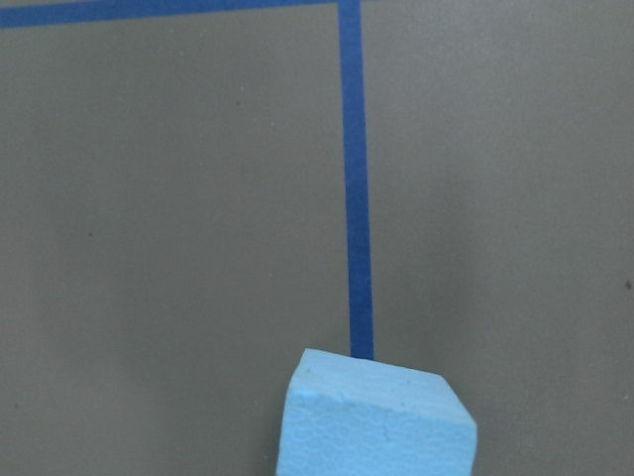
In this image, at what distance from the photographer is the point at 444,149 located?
0.705 feet

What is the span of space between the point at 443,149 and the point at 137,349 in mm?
177

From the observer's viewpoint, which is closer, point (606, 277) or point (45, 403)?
point (606, 277)

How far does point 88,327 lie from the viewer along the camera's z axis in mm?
227

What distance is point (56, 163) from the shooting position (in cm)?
23.1

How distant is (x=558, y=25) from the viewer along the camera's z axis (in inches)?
8.34

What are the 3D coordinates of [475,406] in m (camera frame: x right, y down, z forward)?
(0.073, 0.078, 0.211)

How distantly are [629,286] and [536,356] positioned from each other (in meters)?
0.052

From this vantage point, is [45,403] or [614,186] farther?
[45,403]

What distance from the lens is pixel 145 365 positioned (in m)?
0.225

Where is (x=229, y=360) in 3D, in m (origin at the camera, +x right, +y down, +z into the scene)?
(-0.042, 0.060, 0.221)

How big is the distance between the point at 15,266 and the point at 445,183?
21.8cm

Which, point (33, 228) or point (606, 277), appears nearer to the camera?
point (606, 277)

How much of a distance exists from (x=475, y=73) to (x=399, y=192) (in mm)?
66

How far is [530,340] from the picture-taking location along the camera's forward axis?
0.687ft

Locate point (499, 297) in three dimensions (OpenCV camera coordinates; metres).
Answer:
(0.084, 0.028, 0.211)

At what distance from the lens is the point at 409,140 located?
216 millimetres

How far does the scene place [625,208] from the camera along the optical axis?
207 mm

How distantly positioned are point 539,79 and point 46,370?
27.8 cm

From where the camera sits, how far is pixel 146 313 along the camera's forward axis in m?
0.225

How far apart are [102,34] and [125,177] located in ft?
0.241
